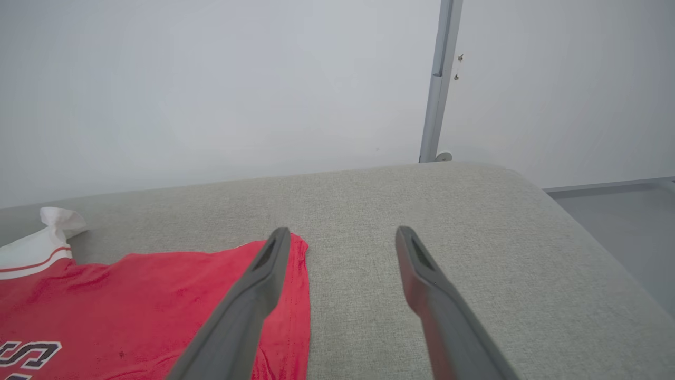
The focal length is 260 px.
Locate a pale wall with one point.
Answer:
(211, 89)

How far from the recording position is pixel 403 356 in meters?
0.205

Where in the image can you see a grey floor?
[622, 210]

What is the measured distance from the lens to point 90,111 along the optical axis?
1.600ft

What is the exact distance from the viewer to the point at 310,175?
0.426 meters

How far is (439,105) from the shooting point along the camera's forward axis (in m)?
0.576

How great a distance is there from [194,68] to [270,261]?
20.04 inches

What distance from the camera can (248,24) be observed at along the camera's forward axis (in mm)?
437

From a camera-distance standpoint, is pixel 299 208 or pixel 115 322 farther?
pixel 299 208

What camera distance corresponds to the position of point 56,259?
28.0cm

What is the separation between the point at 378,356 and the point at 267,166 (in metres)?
0.478

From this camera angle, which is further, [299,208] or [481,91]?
[481,91]

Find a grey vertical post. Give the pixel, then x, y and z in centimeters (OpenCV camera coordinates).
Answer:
[440, 79], at (21.5, -23.0, 54.5)

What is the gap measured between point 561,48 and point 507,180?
1.309 ft

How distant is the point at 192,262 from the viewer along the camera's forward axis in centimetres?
27.7

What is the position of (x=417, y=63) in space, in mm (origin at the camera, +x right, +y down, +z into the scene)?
(155, -245, 504)

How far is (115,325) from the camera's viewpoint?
23.2cm

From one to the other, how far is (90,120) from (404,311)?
654 millimetres

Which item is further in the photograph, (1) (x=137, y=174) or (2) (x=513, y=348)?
(1) (x=137, y=174)

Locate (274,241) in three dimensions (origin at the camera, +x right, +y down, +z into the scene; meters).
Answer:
(-0.023, 0.019, 0.097)
